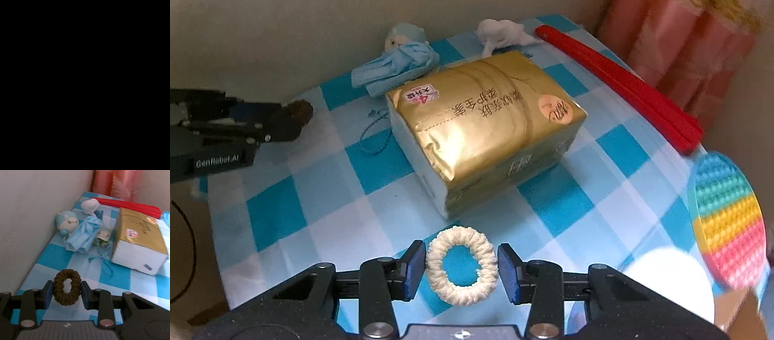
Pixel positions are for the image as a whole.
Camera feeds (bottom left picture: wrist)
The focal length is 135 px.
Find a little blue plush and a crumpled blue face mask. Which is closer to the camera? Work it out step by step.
Little blue plush: at (67, 222), depth ≈ 25.8 cm
Crumpled blue face mask: at (83, 235), depth ≈ 23.2 cm
Comparison: 23.2 < 25.8
Closer to the camera: crumpled blue face mask
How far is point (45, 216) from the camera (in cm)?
22.0
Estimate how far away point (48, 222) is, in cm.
23.9
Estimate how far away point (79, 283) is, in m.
0.141
